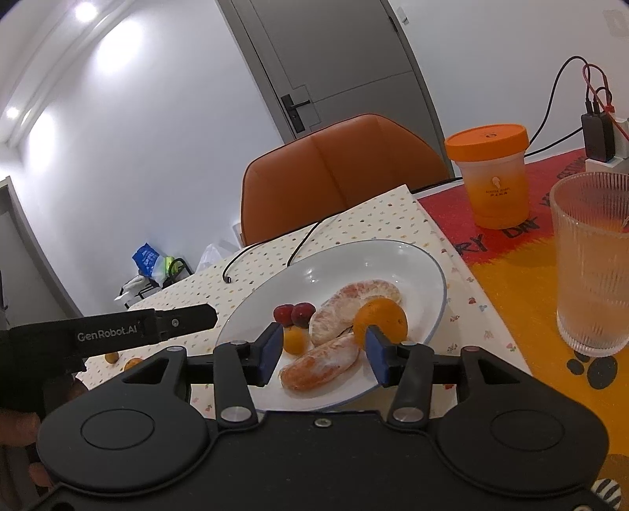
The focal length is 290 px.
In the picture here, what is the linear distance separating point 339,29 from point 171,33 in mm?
1051

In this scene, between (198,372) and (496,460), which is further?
(198,372)

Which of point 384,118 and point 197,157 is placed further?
point 197,157

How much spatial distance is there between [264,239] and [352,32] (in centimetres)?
143.2

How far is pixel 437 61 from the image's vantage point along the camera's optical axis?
109.4 centimetres

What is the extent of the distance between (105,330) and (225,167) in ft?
5.682

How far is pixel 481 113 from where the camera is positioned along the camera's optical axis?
97.3 centimetres

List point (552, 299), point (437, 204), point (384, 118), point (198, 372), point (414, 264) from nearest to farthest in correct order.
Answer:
point (198, 372) < point (552, 299) < point (414, 264) < point (437, 204) < point (384, 118)

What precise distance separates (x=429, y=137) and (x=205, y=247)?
160.0cm

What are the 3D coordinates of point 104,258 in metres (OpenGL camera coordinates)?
(-1.836, 0.013, -1.975)

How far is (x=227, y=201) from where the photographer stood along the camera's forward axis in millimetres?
1755

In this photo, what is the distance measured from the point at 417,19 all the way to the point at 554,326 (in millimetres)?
1504

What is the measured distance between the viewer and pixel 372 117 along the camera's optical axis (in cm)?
64.7

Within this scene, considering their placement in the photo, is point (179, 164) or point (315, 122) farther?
point (179, 164)

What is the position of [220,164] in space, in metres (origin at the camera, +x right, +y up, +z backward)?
(-0.622, 0.585, -1.650)

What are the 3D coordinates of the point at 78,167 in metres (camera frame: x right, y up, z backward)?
(-1.914, 0.724, -1.619)

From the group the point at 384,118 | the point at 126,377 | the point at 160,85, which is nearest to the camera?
the point at 126,377

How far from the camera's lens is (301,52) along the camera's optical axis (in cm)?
133.9

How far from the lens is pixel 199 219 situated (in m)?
1.814

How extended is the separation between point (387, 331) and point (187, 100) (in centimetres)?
184.9

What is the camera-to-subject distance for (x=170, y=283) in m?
1.847

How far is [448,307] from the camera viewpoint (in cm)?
22.4

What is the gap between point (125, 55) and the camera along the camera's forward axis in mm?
1271
